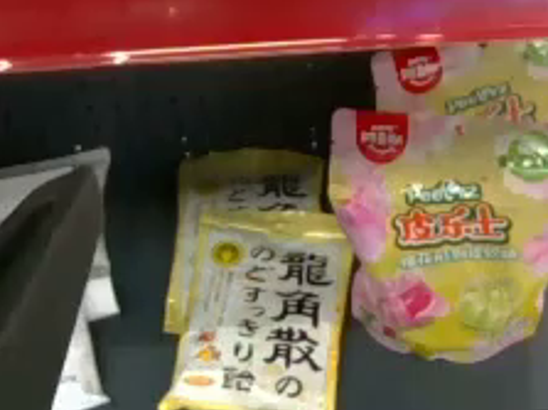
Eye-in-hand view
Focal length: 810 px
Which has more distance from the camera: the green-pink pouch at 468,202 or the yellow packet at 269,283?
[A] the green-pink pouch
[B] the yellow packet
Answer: B
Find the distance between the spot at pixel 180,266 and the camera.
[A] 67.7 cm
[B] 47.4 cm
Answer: A
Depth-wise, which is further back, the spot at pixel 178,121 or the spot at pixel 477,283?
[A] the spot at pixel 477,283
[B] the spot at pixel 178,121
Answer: B
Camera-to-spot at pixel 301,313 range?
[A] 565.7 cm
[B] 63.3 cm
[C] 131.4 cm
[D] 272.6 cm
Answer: B
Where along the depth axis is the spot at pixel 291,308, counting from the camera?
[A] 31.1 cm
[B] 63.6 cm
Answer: B
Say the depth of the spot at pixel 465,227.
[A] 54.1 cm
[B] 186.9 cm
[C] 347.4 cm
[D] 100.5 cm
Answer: A
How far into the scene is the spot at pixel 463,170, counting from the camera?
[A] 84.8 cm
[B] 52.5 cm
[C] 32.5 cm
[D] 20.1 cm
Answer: B
